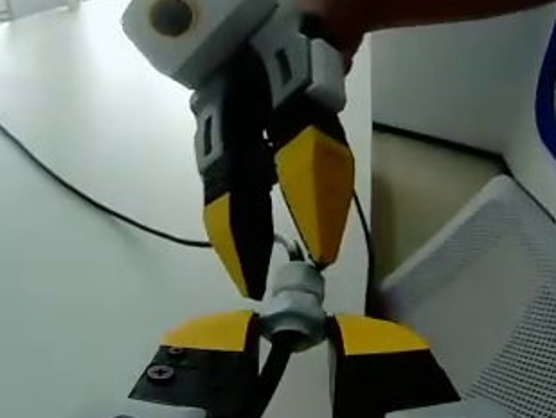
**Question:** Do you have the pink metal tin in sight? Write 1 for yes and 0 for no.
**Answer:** 0

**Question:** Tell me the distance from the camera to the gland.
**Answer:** Roughly 12.0 cm from the viewpoint.

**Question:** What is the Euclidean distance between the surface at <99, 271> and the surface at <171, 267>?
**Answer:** Around 7.0 cm, point to point.

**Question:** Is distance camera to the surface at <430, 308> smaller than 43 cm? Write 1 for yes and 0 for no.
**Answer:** 1

